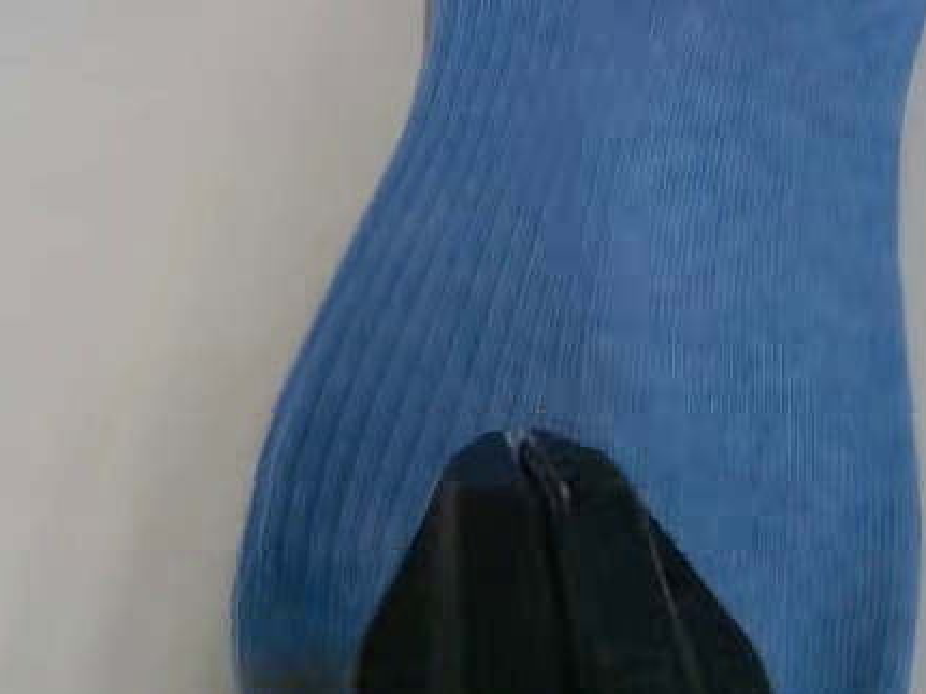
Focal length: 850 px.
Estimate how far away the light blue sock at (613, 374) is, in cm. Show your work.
Actual size ~ 8.3 cm
Opposite edges: (304, 350), (910, 398)
Apparent size = sqrt((910 - 304)**2 + (398 - 350)**2) = 608 px
Depth = focal length * actual size / apparent size = 850 * 8.3 / 608 = 11.6 cm
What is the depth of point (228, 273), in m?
0.139
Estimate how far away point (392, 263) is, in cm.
12.0
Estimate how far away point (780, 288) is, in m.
0.116
